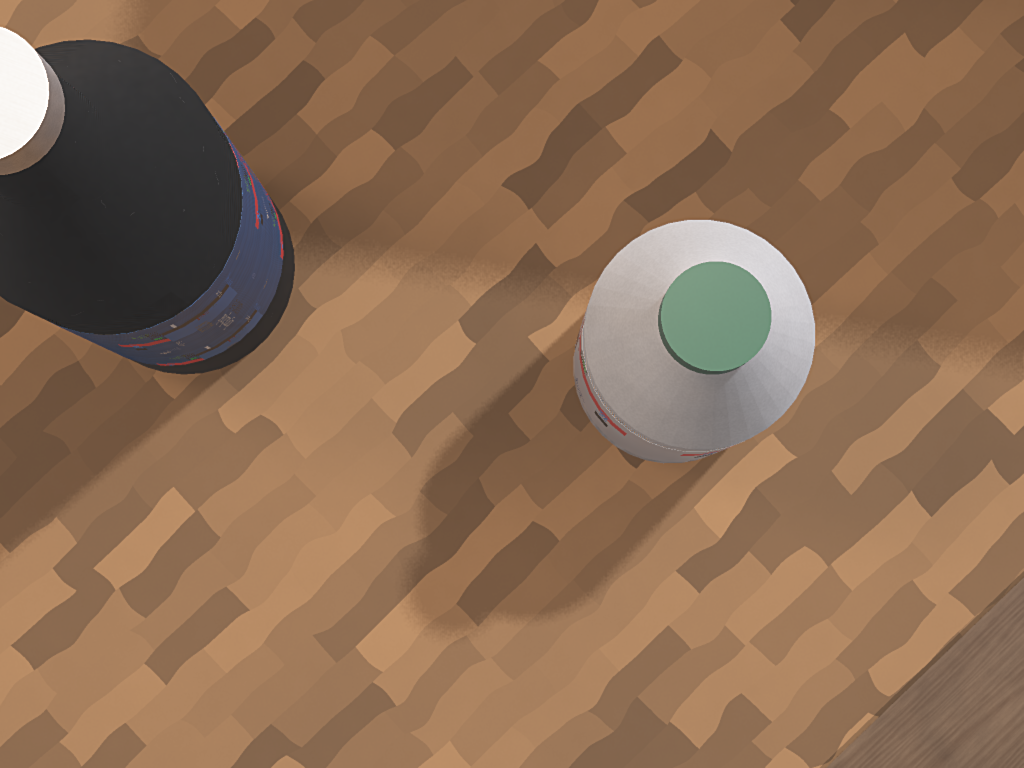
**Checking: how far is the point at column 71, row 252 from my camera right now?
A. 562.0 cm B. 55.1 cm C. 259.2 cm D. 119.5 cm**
B

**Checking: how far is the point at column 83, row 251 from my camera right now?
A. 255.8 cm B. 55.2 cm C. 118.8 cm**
B

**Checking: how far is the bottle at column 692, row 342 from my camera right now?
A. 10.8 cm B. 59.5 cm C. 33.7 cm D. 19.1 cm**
B

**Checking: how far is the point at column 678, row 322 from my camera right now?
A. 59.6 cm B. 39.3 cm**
A

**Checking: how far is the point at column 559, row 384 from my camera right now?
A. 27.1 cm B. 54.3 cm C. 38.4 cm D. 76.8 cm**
D

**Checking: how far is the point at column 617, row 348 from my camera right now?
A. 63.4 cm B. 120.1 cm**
A

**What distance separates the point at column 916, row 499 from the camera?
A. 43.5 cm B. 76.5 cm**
B

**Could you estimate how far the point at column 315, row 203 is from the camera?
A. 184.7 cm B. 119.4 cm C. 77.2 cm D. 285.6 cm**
C

